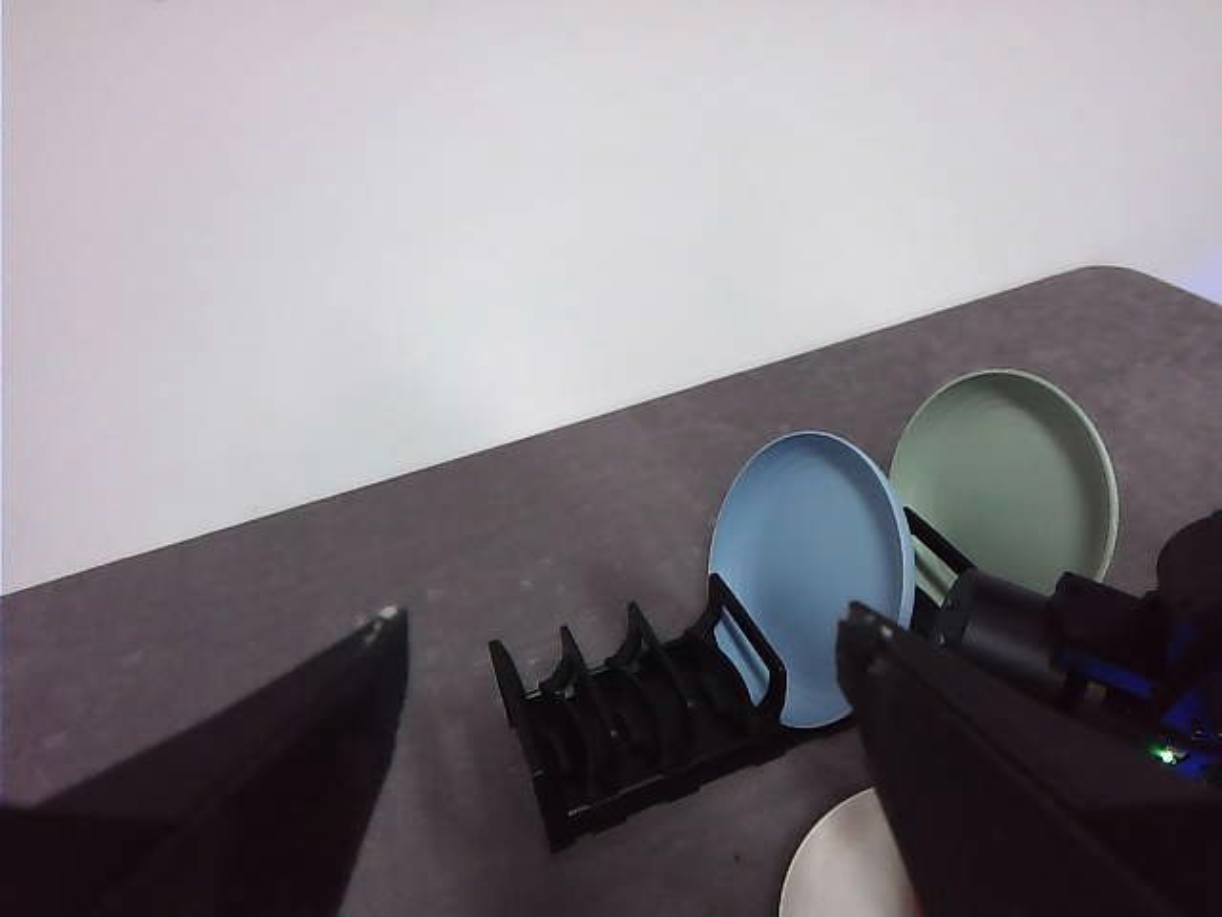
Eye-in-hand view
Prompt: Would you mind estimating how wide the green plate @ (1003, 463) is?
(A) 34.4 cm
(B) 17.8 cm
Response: B

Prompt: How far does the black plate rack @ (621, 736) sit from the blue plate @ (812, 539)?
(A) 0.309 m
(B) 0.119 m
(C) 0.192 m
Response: C

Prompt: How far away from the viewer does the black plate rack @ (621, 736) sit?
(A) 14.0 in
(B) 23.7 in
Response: B

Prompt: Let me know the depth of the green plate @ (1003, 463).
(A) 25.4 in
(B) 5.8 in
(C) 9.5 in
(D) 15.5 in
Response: A

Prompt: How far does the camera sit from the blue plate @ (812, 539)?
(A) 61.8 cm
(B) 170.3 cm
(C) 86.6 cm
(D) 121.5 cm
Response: A

